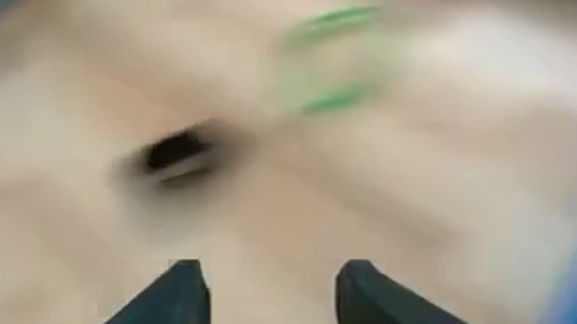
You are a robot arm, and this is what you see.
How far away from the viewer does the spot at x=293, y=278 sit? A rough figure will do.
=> 10 inches or so.
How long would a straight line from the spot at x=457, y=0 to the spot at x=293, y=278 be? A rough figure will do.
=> It's about 6 inches.
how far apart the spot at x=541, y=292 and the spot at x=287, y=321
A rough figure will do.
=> Roughly 4 inches.
